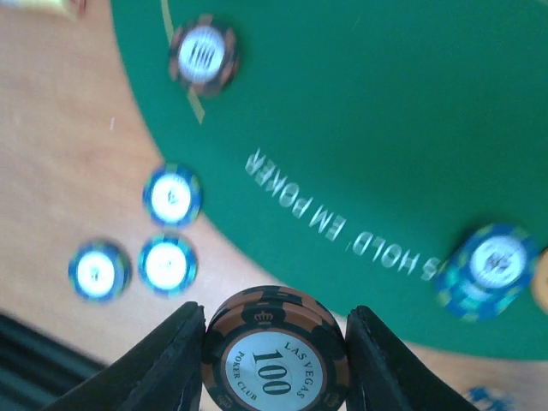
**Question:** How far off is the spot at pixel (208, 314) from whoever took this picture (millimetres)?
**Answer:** 219 mm

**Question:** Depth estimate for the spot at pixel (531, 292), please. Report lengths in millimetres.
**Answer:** 193 mm

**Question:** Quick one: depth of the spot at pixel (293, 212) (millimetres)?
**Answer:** 206 mm

